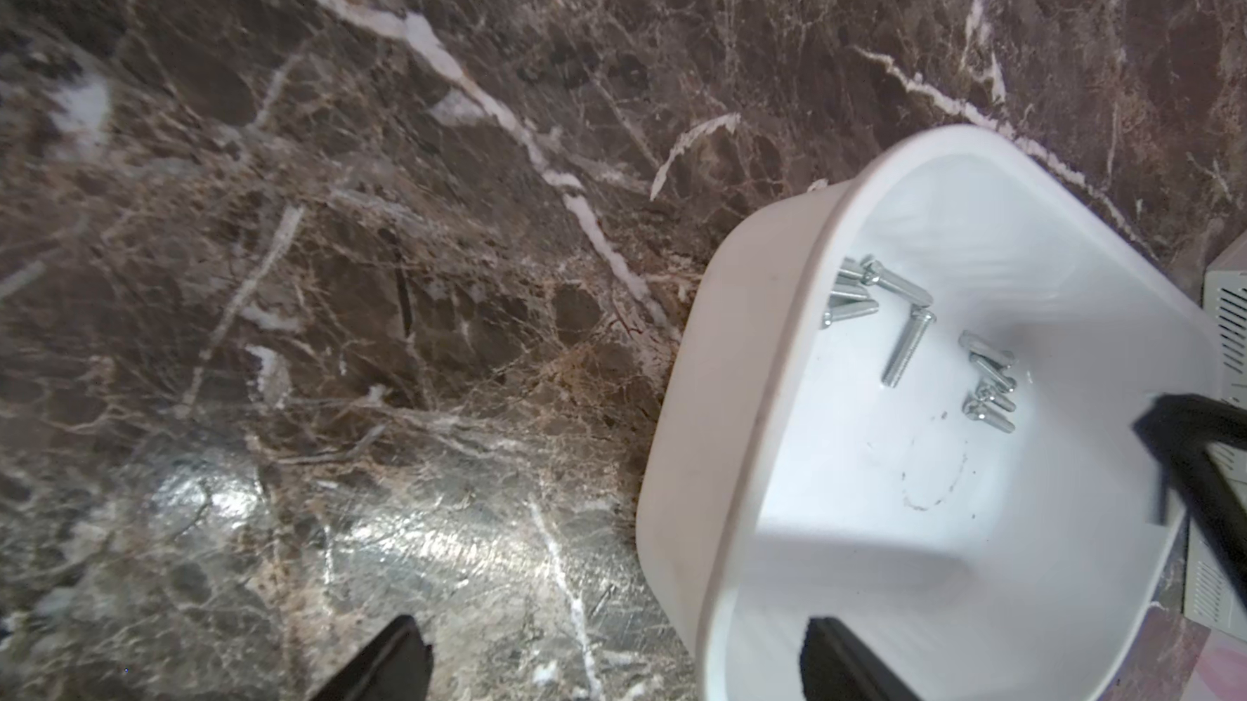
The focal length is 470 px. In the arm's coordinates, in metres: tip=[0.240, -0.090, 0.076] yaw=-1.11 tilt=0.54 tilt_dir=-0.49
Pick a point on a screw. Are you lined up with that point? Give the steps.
Screw: at (923, 317)
Spot straight below the gripper: (531, 508)
Error right in the image ≈ 0.172 m
Error up in the image ≈ 0.053 m
Image right, in the arm's axes = (cos(yaw), sin(yaw)) = (cos(-1.11), sin(-1.11)) = (0.445, -0.896)
Image up, in the arm's axes = (-sin(yaw), cos(yaw)) = (0.896, 0.445)
Move = error right * image right + error up * image up = 0.172 * (0.445, -0.896) + 0.053 * (0.896, 0.445) = (0.124, -0.131) m
New position = tip + move = (0.240, -0.090) + (0.124, -0.131) = (0.364, -0.221) m
Distance to move = sqrt(0.124^2 + (-0.131)^2) = 0.180 m
Lined up (within 0.02 m)? 0.180 >= 0.02, so no
